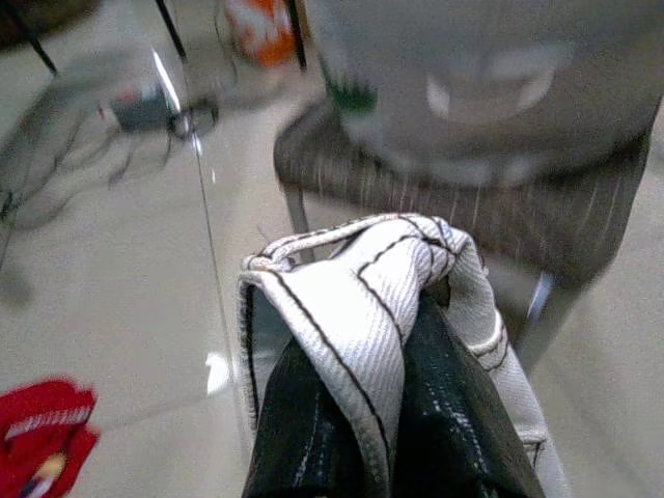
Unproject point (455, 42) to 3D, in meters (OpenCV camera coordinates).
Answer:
(0.098, -0.160, 0.327)

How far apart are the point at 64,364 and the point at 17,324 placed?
184 mm

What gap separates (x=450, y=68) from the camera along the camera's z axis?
0.347 meters

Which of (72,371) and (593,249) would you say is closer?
(593,249)

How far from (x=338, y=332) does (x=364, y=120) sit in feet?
1.392

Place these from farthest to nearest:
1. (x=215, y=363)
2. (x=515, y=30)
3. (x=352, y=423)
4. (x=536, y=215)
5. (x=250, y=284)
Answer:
(x=215, y=363), (x=536, y=215), (x=515, y=30), (x=250, y=284), (x=352, y=423)

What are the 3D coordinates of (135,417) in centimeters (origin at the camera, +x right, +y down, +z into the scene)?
(-36.2, 31.9, 76.3)

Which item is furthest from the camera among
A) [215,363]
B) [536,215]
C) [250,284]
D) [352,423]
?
[215,363]

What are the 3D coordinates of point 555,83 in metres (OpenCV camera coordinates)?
(0.190, -0.137, 0.352)

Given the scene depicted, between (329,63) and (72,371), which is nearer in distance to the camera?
(329,63)

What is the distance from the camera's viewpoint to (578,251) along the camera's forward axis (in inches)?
15.93

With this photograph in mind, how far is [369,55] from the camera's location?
0.382m

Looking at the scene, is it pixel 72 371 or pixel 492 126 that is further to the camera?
pixel 72 371

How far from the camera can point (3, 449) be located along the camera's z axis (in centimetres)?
71.7

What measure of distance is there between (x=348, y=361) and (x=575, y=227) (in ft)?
1.429

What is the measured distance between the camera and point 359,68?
40.9cm

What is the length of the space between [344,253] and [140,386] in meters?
0.856

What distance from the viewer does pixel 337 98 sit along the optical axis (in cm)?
47.3

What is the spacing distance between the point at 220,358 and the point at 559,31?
29.10 inches

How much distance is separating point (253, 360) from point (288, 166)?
0.457 meters

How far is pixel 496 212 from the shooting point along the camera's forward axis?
17.15 inches

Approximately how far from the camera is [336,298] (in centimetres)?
6.2

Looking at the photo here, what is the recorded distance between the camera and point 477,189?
0.448 meters
